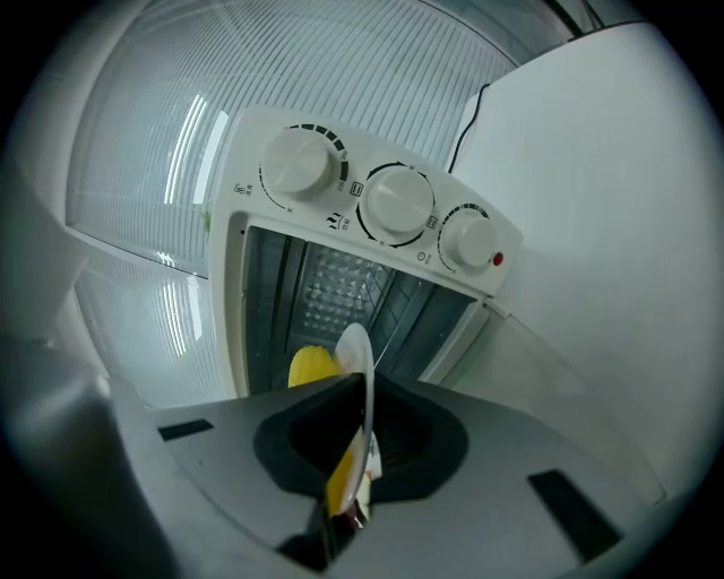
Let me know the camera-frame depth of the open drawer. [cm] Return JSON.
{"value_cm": null}
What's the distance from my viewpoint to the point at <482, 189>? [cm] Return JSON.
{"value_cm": 22.1}
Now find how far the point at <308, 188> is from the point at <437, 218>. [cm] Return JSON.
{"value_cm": 8.8}
